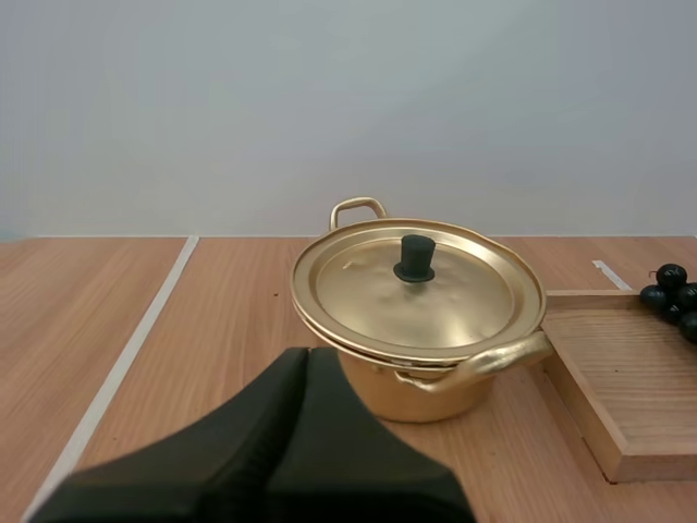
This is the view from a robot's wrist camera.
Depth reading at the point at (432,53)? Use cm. Approx. 40.1 centimeters
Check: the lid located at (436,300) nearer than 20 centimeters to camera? No
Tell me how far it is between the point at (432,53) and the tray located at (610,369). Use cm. Approx. 31.3 centimeters
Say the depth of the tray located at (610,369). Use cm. Approx. 30.7 centimeters
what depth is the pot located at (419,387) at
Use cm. Approx. 23.0 centimeters
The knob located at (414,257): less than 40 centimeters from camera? Yes
